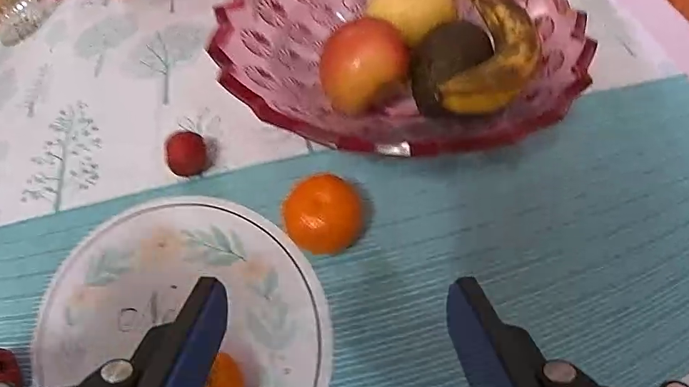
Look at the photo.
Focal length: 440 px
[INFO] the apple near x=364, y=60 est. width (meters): 0.063
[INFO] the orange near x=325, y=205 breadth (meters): 0.046
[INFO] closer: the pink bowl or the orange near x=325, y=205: orange
